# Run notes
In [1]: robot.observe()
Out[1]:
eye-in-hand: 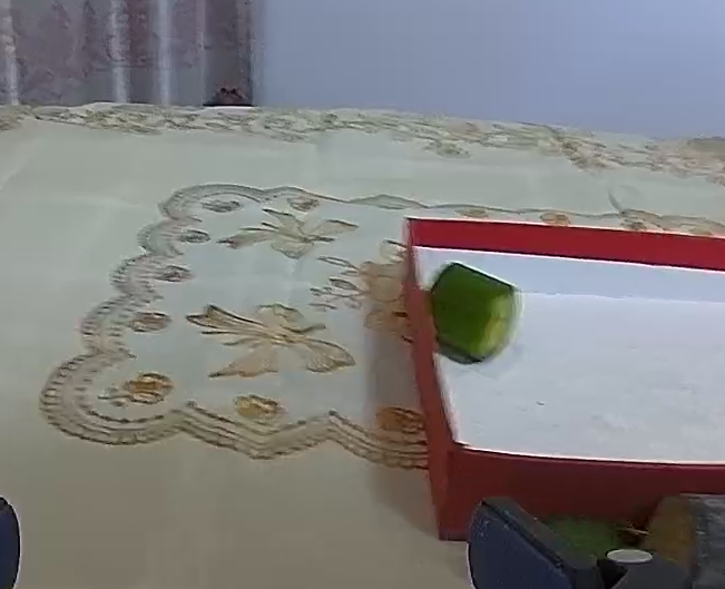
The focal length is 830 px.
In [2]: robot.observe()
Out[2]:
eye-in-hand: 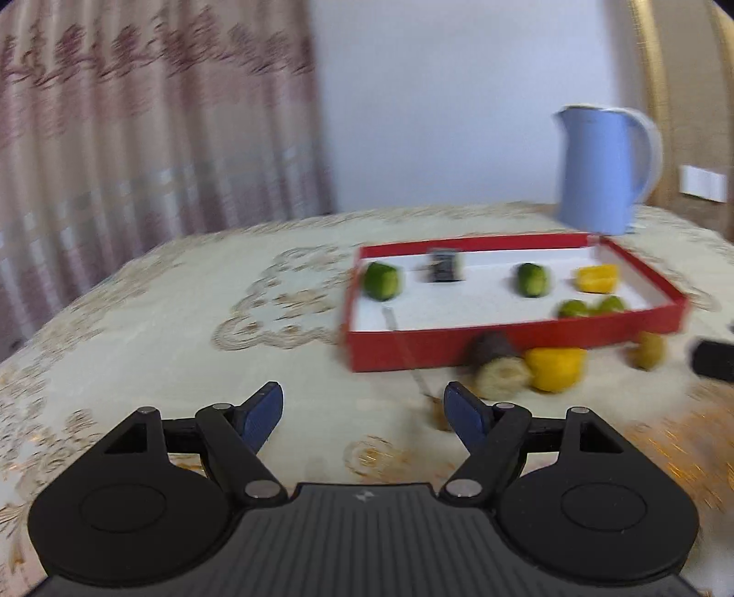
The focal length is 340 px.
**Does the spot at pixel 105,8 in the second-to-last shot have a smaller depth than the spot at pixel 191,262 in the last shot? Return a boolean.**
False

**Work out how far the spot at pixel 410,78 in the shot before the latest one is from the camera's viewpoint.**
Roughly 136.6 centimeters

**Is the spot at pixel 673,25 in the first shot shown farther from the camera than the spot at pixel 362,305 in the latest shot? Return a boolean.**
True

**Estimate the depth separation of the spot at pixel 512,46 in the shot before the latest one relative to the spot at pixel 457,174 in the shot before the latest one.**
Roughly 69.7 centimeters

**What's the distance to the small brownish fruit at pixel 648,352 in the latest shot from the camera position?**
Roughly 18.8 centimeters

